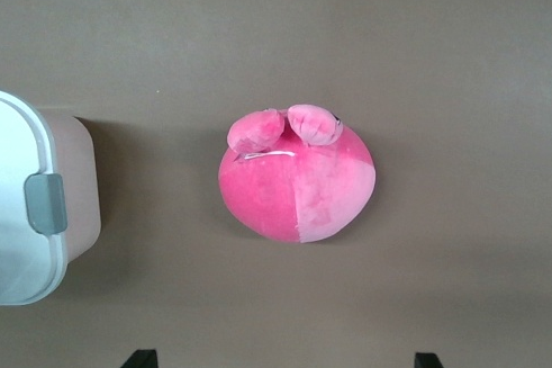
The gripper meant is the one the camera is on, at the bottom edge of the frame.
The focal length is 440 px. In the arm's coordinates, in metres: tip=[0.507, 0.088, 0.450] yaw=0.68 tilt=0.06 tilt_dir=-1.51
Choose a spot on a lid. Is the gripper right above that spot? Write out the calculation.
Lid: pixel (10, 197)
Going straight down, the gripper lands at: (316, 211)
Gap right in the picture ≈ -0.318 m
Gap up in the picture ≈ 0.025 m
Picture right, in the arm's axes = (cos(yaw), sin(yaw)) = (cos(0.68), sin(0.68)) = (0.778, 0.629)
Picture up, in the arm's axes = (-sin(yaw), cos(yaw)) = (-0.629, 0.778)
Move = gap right × picture right + gap up × picture up = -0.318 × (0.778, 0.629) + 0.025 × (-0.629, 0.778) = (-0.263, -0.181) m
Goal = tip + move = (0.507, 0.088) + (-0.263, -0.181) = (0.244, -0.093) m
Length of the move = √((-0.263)² + (-0.181)²) = 0.319 m
Lined up (within 0.02 m)? 0.319 ≥ 0.02, so no
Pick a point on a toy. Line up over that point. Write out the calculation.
Toy: pixel (296, 169)
Going straight down, the gripper lands at: (316, 211)
Gap right in the picture ≈ -0.021 m
Gap up in the picture ≈ 0.048 m
Picture right, in the arm's axes = (cos(yaw), sin(yaw)) = (cos(0.68), sin(0.68)) = (0.778, 0.629)
Picture up, in the arm's axes = (-sin(yaw), cos(yaw)) = (-0.629, 0.778)
Move = gap right × picture right + gap up × picture up = -0.021 × (0.778, 0.629) + 0.048 × (-0.629, 0.778) = (-0.047, 0.024) m
Goal = tip + move = (0.507, 0.088) + (-0.047, 0.024) = (0.460, 0.112) m
Length of the move = √((-0.047)² + 0.024²) = 0.053 m
Lined up before the move (within 0.02 m)? 0.053 ≥ 0.02, so no
